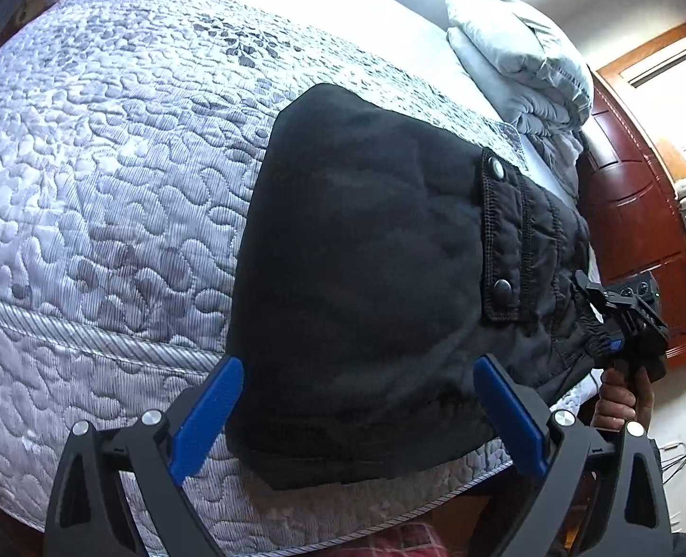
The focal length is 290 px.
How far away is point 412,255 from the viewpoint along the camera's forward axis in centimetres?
14.7

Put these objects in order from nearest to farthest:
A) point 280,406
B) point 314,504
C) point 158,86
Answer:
point 280,406 < point 314,504 < point 158,86

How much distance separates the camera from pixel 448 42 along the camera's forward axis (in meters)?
0.979

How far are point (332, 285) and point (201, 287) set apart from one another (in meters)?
0.115

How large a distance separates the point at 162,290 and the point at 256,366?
0.346ft

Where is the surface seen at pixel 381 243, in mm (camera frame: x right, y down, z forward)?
(19, -17, 142)

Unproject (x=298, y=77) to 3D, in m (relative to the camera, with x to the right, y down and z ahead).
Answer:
(-0.068, -0.291, 0.351)

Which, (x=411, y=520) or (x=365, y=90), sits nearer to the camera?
(x=411, y=520)

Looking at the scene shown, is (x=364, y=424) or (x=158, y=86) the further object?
(x=158, y=86)

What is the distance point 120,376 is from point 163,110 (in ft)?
0.790

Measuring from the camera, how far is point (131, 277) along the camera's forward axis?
16.7cm

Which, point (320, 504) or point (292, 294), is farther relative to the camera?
point (320, 504)

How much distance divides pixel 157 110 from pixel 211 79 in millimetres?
90

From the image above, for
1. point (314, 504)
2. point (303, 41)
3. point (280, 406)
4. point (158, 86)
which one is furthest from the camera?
point (303, 41)

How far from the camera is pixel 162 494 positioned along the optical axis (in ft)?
0.132

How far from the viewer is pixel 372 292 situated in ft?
0.448

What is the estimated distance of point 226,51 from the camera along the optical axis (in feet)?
0.963

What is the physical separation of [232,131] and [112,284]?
18.3 cm

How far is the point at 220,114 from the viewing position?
0.822 ft

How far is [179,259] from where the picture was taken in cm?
19.0

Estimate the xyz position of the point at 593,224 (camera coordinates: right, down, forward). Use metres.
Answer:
(1.265, -0.282, 1.066)

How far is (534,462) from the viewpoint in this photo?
0.188 feet

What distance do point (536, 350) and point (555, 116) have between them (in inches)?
49.90
